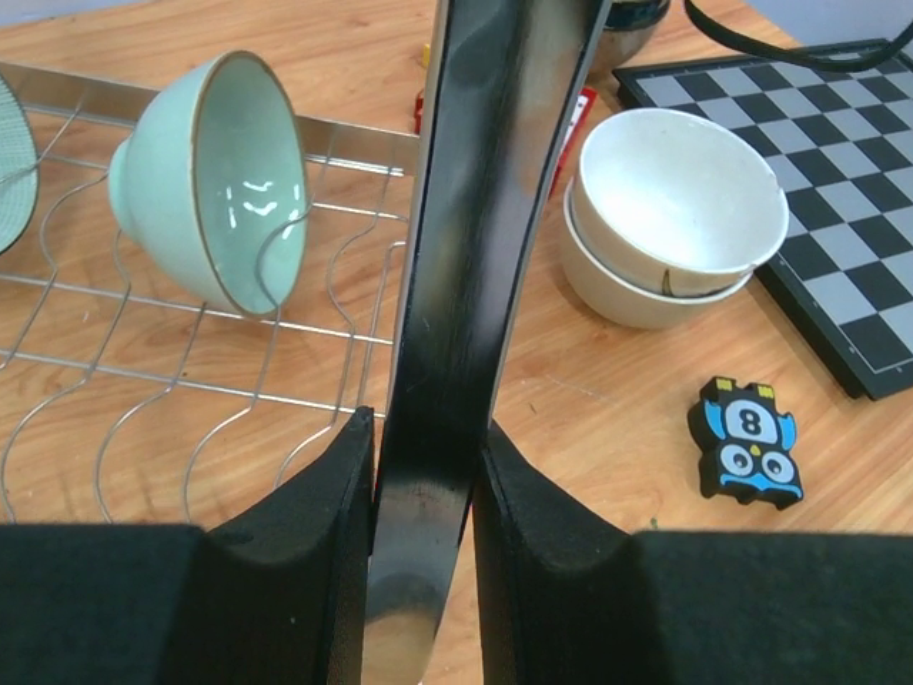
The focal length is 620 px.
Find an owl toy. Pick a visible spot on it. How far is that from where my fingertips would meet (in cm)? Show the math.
Where the fingertips would meet: pixel (425, 425), depth ≈ 14.9 cm
Owl toy: pixel (743, 434), depth ≈ 33.6 cm
Forward = object depth - fingertip depth = 33.6 - 14.9 = 18.7 cm
Right of the fingertips ≈ 17.3 cm
Down from the fingertips ≈ 2.8 cm
Straight-line distance = sqrt(forward^2 + right^2 + down^2) = sqrt(18.7^2 + 17.3^2 + 2.8^2) = 25.6 cm
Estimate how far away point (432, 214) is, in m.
0.092
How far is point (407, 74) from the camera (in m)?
0.498
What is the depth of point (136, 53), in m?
0.473
